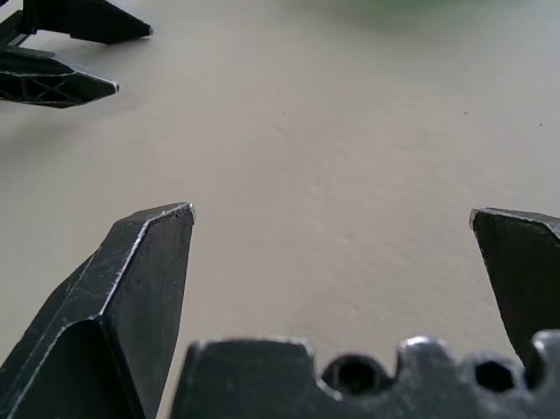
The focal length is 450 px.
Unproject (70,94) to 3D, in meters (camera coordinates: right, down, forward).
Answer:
(-0.113, -0.062, 0.248)

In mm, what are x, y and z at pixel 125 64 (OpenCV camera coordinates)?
(-98, -93, 292)

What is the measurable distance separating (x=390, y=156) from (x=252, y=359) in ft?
0.506

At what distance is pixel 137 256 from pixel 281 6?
27.4 centimetres

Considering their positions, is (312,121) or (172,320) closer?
(172,320)

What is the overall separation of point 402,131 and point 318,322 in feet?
0.325

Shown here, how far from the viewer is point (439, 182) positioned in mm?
179

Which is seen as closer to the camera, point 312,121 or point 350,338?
point 350,338

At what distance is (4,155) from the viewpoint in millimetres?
249

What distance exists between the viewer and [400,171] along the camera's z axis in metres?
0.188

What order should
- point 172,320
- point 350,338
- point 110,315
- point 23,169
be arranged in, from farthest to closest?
point 23,169 > point 350,338 > point 172,320 > point 110,315

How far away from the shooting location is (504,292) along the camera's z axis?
89mm

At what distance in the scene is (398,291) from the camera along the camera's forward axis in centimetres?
15.2

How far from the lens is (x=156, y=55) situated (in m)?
0.293

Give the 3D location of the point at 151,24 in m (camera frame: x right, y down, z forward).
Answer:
(-0.091, -0.131, 0.322)

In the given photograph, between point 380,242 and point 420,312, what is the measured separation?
1.24 inches

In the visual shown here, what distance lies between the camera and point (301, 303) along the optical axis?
15.8 cm

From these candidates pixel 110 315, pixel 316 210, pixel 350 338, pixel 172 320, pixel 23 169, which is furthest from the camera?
pixel 23 169

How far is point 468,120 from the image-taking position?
198 mm

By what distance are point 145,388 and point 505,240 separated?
71 millimetres

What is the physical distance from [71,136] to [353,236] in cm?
16.9

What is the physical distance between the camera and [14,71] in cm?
23.7

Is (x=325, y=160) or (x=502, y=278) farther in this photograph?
(x=325, y=160)
